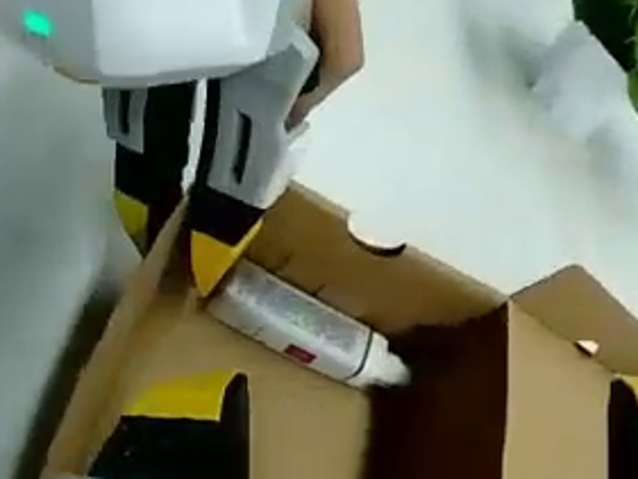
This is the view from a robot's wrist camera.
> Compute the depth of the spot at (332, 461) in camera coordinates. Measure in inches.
10.7 inches
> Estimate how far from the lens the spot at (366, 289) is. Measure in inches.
11.4 inches
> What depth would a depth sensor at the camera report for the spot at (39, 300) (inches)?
9.5 inches
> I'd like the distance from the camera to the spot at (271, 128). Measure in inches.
6.4 inches
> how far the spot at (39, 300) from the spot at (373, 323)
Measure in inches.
8.2 inches
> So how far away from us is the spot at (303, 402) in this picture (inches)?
11.3 inches
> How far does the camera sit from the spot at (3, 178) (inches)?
10.5 inches
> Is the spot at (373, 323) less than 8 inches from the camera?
Nope
